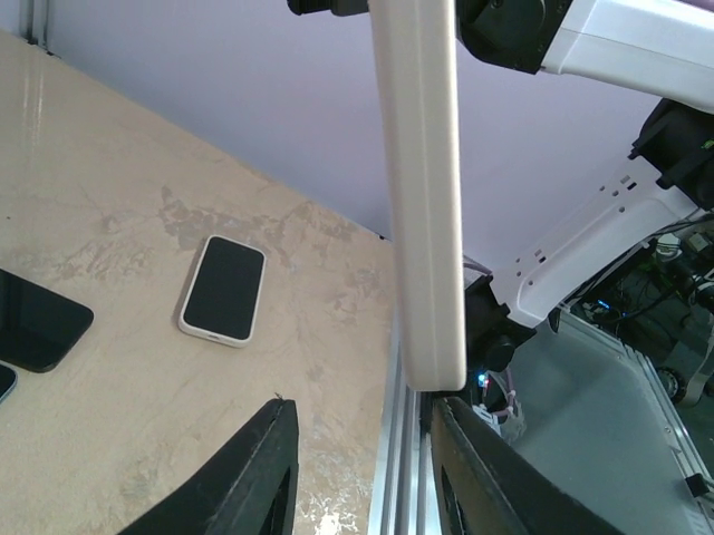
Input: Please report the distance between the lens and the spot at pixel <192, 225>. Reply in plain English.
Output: It's about 54.5 centimeters away.
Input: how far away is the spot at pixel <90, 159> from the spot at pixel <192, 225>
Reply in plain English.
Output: That's roughly 14.9 centimeters.
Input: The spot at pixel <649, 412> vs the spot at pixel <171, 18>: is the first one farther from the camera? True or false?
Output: true
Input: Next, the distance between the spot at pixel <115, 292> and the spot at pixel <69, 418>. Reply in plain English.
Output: Just about 13.3 centimeters.
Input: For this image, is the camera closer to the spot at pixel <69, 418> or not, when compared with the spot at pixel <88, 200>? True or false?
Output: true
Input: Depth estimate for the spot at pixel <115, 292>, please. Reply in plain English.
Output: 42.6 centimeters.
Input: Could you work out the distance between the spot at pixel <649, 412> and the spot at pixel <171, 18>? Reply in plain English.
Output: Approximately 105.7 centimeters.
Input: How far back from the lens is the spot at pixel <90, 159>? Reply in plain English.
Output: 53.7 centimeters, roughly.
